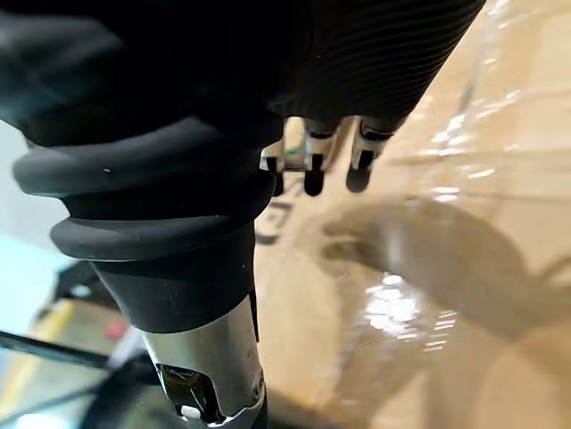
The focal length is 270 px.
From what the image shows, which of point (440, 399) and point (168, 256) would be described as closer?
point (168, 256)

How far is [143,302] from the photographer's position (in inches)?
2.79

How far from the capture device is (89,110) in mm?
46

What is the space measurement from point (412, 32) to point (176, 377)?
113 millimetres

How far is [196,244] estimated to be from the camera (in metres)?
0.061

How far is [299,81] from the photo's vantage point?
0.215 feet

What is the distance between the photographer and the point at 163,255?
0.198 ft

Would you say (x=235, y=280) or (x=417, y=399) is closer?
(x=235, y=280)

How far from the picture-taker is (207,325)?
0.078m

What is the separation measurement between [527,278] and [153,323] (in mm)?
142

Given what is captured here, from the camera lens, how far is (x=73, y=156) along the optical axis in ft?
0.163

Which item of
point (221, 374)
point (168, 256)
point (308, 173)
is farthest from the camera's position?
point (308, 173)

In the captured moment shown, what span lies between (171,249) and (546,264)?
0.465ft

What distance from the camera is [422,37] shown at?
6.1cm

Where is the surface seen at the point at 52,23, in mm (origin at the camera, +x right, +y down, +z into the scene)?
(-33, -29, 37)

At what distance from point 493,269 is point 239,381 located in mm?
118

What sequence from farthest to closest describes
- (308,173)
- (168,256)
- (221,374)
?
1. (308,173)
2. (221,374)
3. (168,256)

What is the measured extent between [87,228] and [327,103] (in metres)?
0.070

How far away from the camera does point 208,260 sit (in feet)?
0.232

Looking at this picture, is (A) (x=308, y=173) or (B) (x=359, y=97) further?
(A) (x=308, y=173)

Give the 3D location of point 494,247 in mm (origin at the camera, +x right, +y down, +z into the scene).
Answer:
(99, 9, 123)

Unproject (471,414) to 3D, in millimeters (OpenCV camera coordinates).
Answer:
(73, 72, 101)
